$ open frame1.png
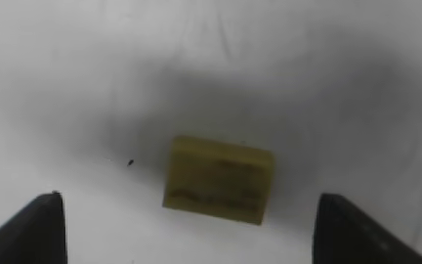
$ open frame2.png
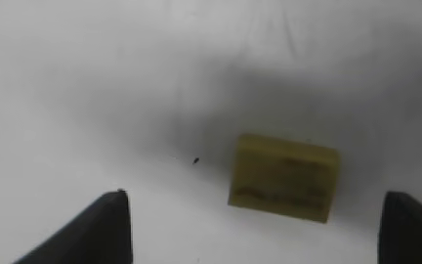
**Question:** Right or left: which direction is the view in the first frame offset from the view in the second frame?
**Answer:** Right

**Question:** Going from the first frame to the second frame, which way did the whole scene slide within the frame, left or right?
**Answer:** Right

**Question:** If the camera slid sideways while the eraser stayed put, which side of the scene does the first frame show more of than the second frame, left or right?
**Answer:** Right

